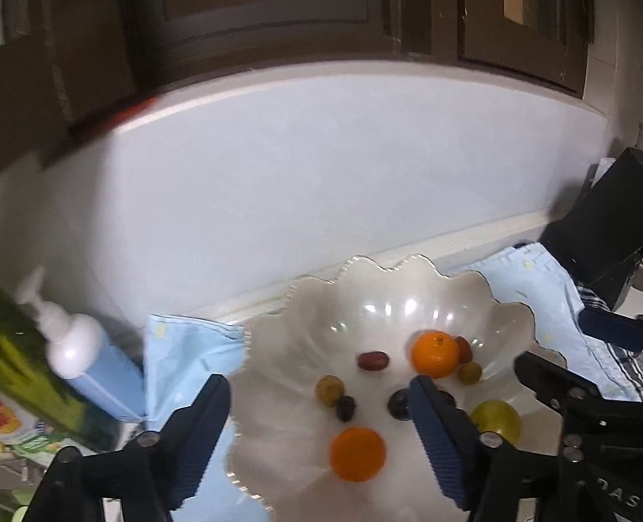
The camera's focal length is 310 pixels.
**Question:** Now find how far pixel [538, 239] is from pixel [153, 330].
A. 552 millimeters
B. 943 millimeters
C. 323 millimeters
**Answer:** A

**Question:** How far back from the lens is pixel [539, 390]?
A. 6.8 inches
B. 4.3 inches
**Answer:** B

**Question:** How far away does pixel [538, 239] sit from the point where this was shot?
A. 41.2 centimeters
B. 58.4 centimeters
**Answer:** A

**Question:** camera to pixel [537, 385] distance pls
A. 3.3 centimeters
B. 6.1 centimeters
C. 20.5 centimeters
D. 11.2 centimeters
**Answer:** D

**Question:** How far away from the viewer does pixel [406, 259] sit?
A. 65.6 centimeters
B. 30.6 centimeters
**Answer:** B

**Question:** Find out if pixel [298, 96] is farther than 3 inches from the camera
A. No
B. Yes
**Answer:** B

